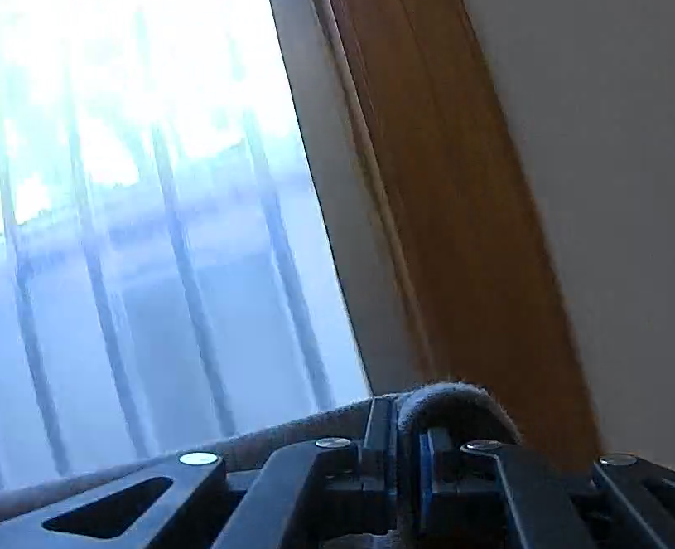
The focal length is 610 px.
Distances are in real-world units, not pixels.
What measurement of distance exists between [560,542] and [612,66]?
0.476 metres

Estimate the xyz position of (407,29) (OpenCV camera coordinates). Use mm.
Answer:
(53, -199, 469)

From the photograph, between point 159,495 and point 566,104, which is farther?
point 566,104

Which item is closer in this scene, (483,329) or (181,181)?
(483,329)

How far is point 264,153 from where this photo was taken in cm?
61.4

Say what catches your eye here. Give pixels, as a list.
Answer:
- grey garment (447, 397)

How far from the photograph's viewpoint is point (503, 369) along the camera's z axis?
43.2cm

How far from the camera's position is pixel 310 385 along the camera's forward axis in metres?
0.588

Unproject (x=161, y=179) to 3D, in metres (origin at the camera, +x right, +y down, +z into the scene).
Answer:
(-0.187, -0.099, 0.626)

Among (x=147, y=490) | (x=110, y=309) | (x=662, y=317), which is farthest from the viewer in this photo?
(x=110, y=309)

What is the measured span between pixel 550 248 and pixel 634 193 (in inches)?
3.36

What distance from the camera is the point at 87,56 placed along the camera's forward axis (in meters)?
0.647

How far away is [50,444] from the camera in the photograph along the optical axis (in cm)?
62.0

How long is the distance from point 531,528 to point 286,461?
0.130 feet

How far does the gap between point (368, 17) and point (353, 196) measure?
15.0 centimetres

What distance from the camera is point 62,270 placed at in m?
0.631

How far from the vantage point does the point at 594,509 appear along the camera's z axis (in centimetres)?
8.0

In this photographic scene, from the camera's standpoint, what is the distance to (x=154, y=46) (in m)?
0.638
